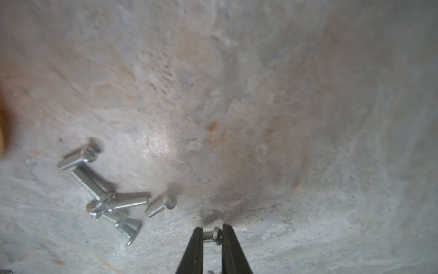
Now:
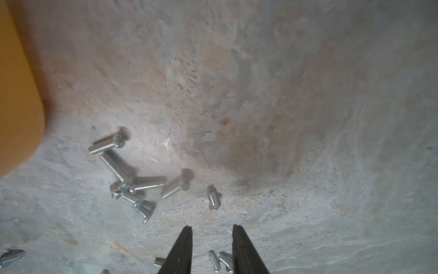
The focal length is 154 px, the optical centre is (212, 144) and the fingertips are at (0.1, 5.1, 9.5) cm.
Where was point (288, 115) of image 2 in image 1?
[289, 116]
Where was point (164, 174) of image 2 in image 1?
[147, 189]
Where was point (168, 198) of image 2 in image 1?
[154, 216]
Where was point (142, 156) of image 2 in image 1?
[120, 170]
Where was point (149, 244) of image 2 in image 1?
[141, 265]
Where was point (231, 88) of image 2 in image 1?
[215, 84]
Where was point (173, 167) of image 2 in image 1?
[156, 181]
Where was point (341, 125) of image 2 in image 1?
[359, 124]
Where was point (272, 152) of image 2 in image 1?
[272, 161]
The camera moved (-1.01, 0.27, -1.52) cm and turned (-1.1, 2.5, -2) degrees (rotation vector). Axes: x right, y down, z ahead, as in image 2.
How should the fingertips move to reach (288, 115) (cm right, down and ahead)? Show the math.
Same point in image 1: (289, 116)
Lens distortion: small
Corrected for the turn = (289, 116) rotated by (1.1, -2.5, 2) degrees = (282, 116)
Disparity in x = 282 − 288 = -6 px, too small to triangulate
Depth ≈ 8.4 cm
Right of the camera = (x − centre x) × depth / focal length = (288 − 212) × 8.4 / 154 = 4.1 cm
Down from the camera = (y − centre y) × depth / focal length = (115 − 144) × 8.4 / 154 = -1.6 cm
From the fingertips = (right, down, depth) − fingertips = (4.1, -1.6, 8.4) − (0.1, 5.1, 9.5) = (4.0, -6.7, -1.1) cm
Would the fingertips close on that exact spot? no
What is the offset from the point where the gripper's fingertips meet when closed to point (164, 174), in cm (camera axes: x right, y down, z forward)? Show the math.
Same point in image 1: (147, 189)
Lens distortion: small
Corrected for the turn = (147, 189) rotated by (1.1, -2.5, 2) degrees = (138, 184)
Disparity in x = 138 − 164 = -26 px
Pixels from centre = 138 − 212 = -74 px
Depth = (focal length × move right − pixels from centre × move ahead) / disparity = (154 × (-1.01) − (-74) × (-1.52)) / (-26) = (-155.54 − 112.48) / (-26) = -268.02 / (-26) = 10.3 cm
Right of the camera = (x − centre x) × depth / focal length = (164 − 212) × 10.3 / 154 = -3.2 cm
Down from the camera = (y − centre y) × depth / focal length = (174 − 144) × 10.3 / 154 = 2.0 cm
From the fingertips = (right, down, depth) − fingertips = (-3.2, 2.0, 10.3) − (0.1, 5.1, 9.5) = (-3.3, -3.1, 0.8) cm
Would the fingertips close on that exact spot? no
